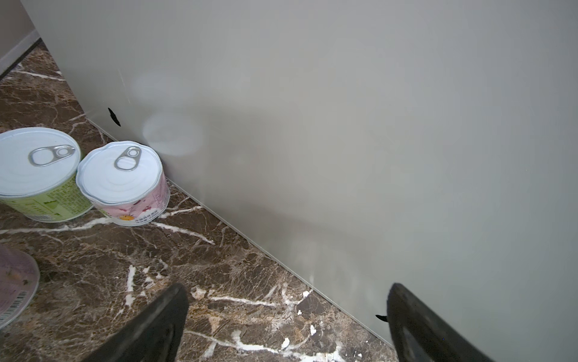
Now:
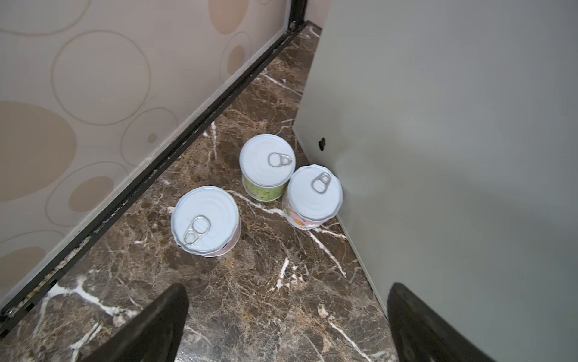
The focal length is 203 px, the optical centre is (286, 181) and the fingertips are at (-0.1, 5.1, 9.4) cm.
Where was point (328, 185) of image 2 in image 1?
[139, 158]
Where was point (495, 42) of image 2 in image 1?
out of view
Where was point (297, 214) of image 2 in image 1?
[106, 205]
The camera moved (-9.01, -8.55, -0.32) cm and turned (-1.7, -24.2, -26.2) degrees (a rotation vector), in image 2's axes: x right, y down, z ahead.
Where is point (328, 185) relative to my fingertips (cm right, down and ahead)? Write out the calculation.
Match in image 1: (139, 158)
Lens distortion: small
Without the rotation = (139, 158) rotated by (1.7, 24.2, 26.2) degrees = (262, 121)
Shift in x = 262 - 328 = -66 px
Pixels from centre = 262 - 286 = -24 px
Depth = (focal length · move right - pixels from centre · move ahead) / shift = (203 · (-9.01) - (-24) · (-0.32)) / (-66) = (-1829.03 - 7.68) / (-66) = -1836.71 / (-66) = 27.8 cm
Right of the camera = (x - centre x) · depth / focal length = (328 - 286) · 27.8 / 203 = 5.8 cm
Down from the camera = (y - centre y) · depth / focal length = (185 - 181) · 27.8 / 203 = 0.5 cm
Offset = (right, down, depth) - fingertips = (5.8, 0.5, 27.8) - (-0.1, 5.1, 9.4) = (5.9, -4.6, 18.4) cm
Between the fingers? no
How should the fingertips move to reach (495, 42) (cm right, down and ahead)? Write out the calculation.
Match in image 1: out of view, so can't triangulate
Depth by eye ≈ 10.3 cm
Right of the camera ≈ 10.7 cm
Down from the camera ≈ -6.6 cm
Offset = (right, down, depth) - fingertips = (10.7, -6.6, 10.3) - (-0.1, 5.1, 9.4) = (10.8, -11.7, 0.9) cm
Between the fingers? no
